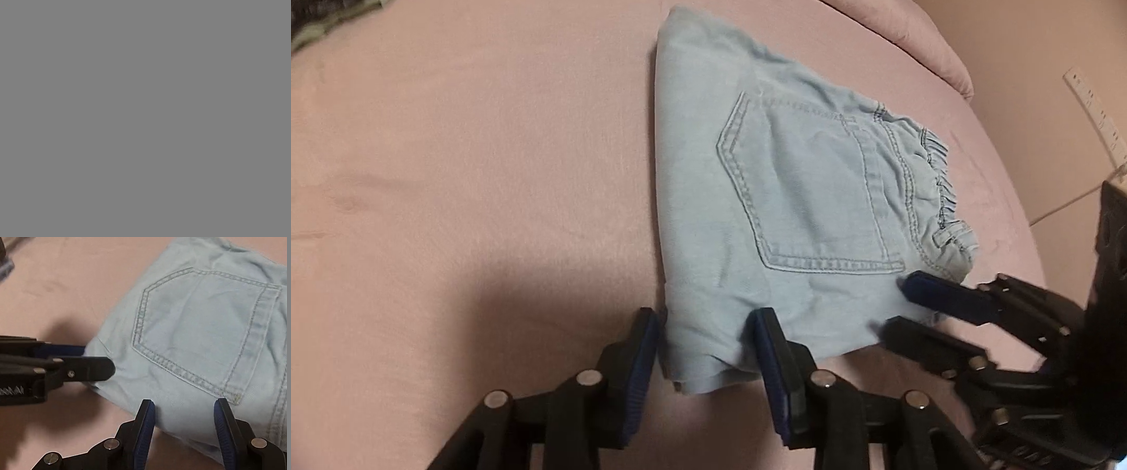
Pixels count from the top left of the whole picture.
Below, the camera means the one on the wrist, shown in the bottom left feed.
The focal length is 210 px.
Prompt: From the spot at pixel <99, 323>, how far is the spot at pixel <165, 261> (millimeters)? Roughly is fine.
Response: 93mm

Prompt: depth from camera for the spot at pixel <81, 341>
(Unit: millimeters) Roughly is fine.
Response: 207mm

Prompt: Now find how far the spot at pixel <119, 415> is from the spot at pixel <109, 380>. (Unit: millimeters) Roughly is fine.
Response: 29mm

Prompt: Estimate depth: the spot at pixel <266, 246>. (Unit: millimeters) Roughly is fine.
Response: 220mm

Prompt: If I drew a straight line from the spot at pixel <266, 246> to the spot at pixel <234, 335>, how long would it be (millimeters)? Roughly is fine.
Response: 182mm

